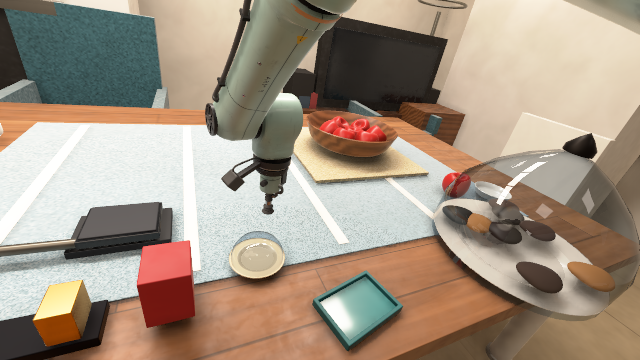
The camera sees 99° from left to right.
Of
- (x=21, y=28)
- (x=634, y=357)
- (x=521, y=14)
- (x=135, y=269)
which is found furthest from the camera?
(x=521, y=14)

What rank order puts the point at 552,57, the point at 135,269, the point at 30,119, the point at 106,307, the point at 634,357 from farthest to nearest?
the point at 552,57
the point at 634,357
the point at 30,119
the point at 135,269
the point at 106,307

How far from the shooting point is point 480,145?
269.9cm

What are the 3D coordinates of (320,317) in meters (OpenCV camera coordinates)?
(0.001, 0.259, 0.514)

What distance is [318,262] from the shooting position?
63.5 cm

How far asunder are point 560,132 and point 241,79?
1833 mm

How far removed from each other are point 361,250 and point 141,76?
196.0cm

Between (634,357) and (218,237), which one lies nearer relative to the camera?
(218,237)

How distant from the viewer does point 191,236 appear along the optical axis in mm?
629

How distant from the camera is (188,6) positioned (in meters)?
2.61

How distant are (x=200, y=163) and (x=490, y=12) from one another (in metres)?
2.95

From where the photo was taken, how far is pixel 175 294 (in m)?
0.42

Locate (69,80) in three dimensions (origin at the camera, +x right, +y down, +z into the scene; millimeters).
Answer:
(-1571, -624, 1713)

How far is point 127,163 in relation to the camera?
86.4cm

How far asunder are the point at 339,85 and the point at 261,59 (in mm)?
2344

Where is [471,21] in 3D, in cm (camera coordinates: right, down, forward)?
(149.8, -156.7, 270.1)

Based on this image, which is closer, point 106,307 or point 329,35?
point 106,307

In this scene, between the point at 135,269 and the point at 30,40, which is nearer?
the point at 135,269

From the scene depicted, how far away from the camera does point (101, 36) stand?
5.478ft

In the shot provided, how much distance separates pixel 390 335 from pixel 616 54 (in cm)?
250.9

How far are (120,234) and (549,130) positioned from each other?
6.538ft

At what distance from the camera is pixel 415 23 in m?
3.62

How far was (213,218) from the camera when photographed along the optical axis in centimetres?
70.0
